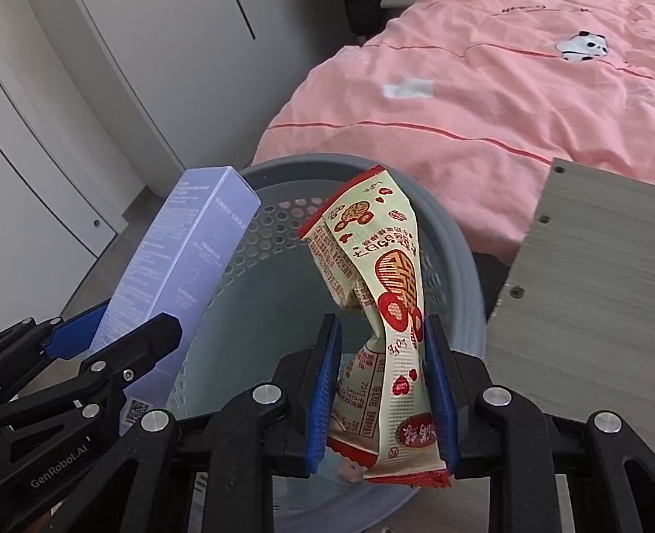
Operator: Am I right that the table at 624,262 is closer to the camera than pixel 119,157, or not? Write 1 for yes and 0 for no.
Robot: 1
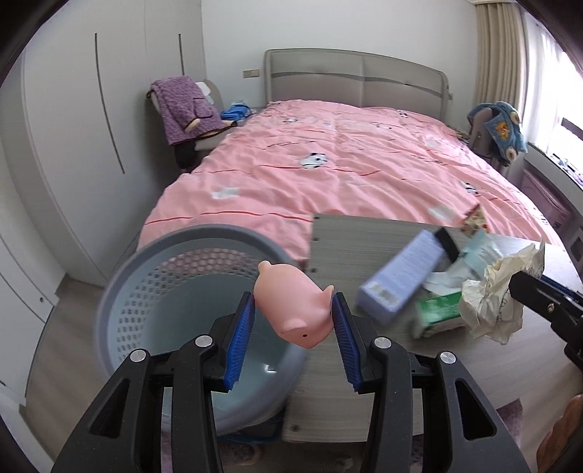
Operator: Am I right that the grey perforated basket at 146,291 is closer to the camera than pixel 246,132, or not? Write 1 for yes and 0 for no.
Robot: 1
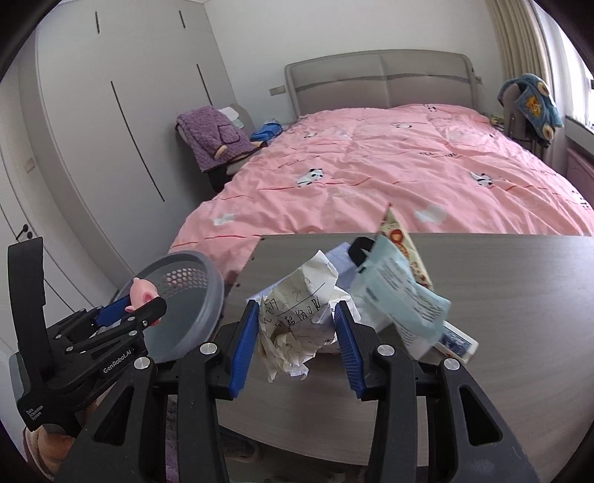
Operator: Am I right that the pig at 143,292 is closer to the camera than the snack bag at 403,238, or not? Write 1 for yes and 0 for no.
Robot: 1
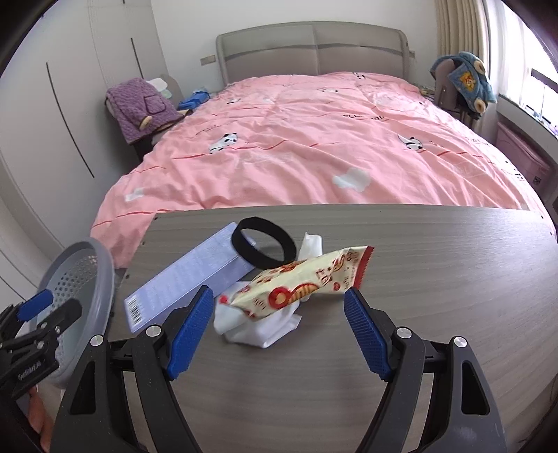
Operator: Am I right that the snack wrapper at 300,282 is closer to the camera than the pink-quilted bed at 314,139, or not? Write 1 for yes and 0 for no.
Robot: 1
